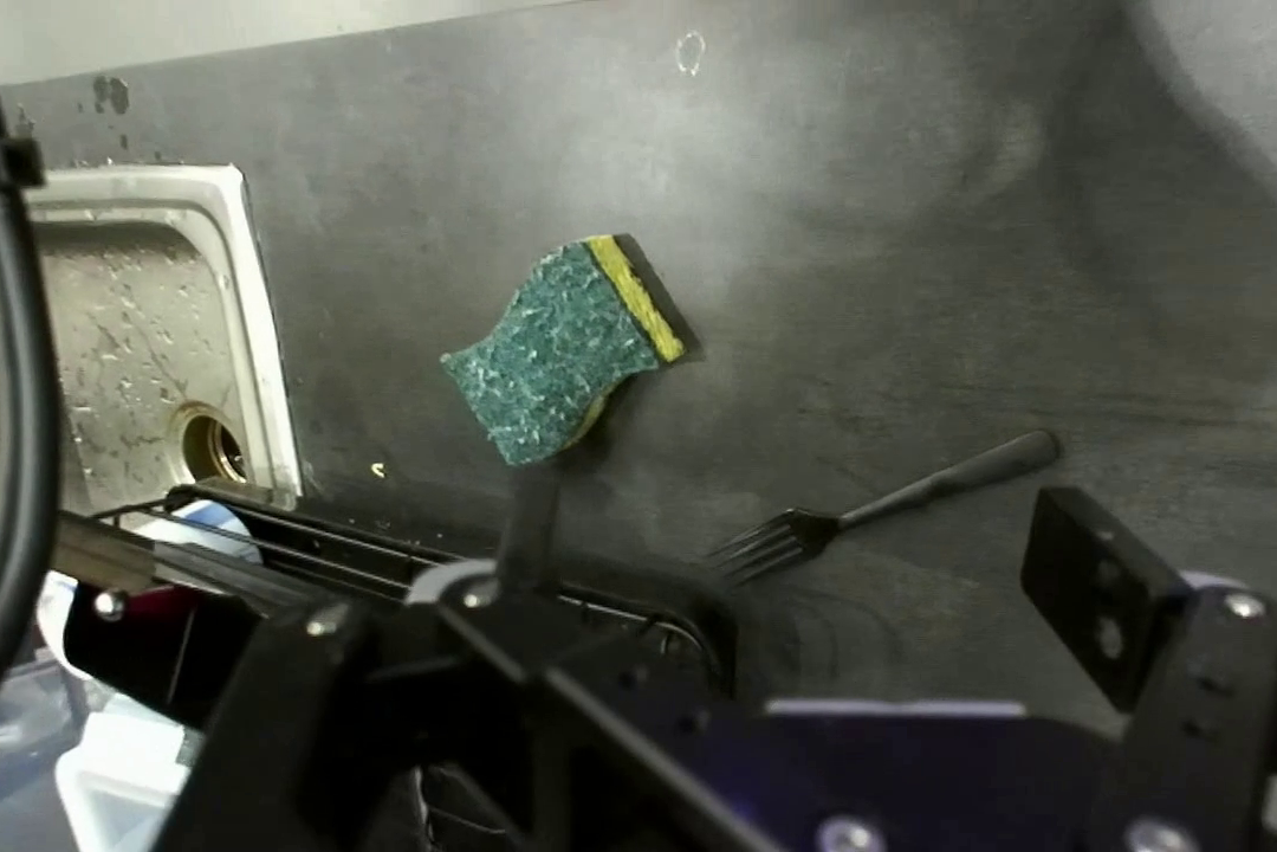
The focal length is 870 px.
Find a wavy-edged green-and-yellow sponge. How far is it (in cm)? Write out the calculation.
Pixel: (553, 356)
Edge pixels: (475, 416), (656, 274)
Apparent span = sqrt((656 - 475)^2 + (416 - 274)^2) = 230 px
Actual span ≈ 11.7 cm
Depth = focal length * actual span / apparent span = 870 * 11.7 / 230 = 44.3 cm
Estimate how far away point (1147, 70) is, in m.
0.297
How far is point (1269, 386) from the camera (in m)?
0.308
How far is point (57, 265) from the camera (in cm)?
82.8
